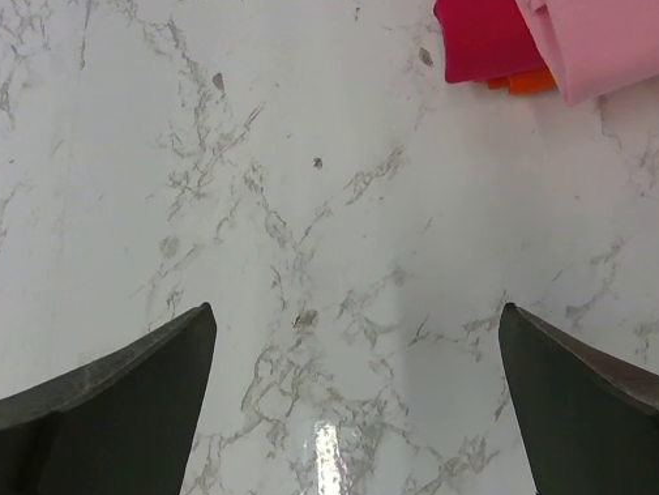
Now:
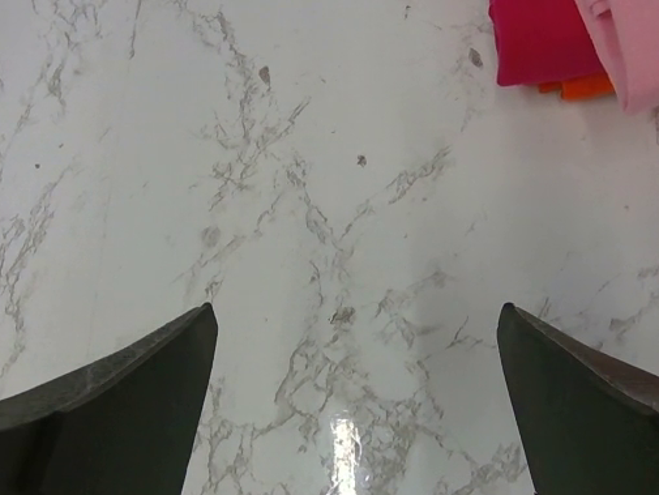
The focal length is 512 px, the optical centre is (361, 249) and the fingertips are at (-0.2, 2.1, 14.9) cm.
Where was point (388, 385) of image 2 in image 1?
[353, 385]
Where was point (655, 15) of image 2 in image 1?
[588, 9]
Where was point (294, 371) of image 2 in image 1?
[259, 377]
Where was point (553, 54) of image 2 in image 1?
[497, 50]
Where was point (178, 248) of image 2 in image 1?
[137, 260]
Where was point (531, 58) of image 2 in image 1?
[477, 54]
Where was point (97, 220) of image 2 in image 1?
[52, 235]
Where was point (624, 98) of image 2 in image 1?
[565, 91]
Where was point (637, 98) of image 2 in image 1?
[576, 90]
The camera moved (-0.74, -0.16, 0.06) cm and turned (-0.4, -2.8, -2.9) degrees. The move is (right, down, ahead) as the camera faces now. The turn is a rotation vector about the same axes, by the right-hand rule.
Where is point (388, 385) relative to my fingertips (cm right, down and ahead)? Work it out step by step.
In image 1: (353, 385)
Lens distortion: small
Without the rotation = (353, 385) rotated by (0.4, 2.8, 2.9) degrees = (371, 381)
Parallax in x = 371 - 388 = -17 px
Pixels from centre = 371 - 361 = 10 px
Depth = (focal length * move right - pixels from centre * move ahead) / parallax = (512 * (-0.74) - 10 * 0.06) / (-17) = (-378.88 - 0.6) / (-17) = -379.48 / (-17) = 22.3 cm
Right of the camera = (x - centre x) * depth / focal length = (388 - 361) * 22.3 / 512 = 1.2 cm
Down from the camera = (y - centre y) * depth / focal length = (385 - 249) * 22.3 / 512 = 5.9 cm
Offset = (right, down, depth) - fingertips = (1.2, 5.9, 22.3) - (-0.2, 2.1, 14.9) = (1.4, 3.8, 7.4) cm
Between the fingers? no
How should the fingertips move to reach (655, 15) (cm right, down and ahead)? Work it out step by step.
In image 1: (588, 9)
Lens distortion: small
Without the rotation = (588, 9) rotated by (0.4, 2.8, 2.9) degrees = (632, 12)
Parallax in x = 632 - 655 = -23 px
Pixels from centre = 632 - 361 = 271 px
Depth = (focal length * move right - pixels from centre * move ahead) / parallax = (512 * (-0.74) - 271 * 0.06) / (-23) = (-378.88 - 16.26) / (-23) = -395.14 / (-23) = 17.2 cm
Right of the camera ~ 10.0 cm
Down from the camera ~ -8.0 cm
Offset = (right, down, depth) - fingertips = (10.0, -8.0, 17.2) - (-0.2, 2.1, 14.9) = (10.2, -10.1, 2.3) cm
Between the fingers? no
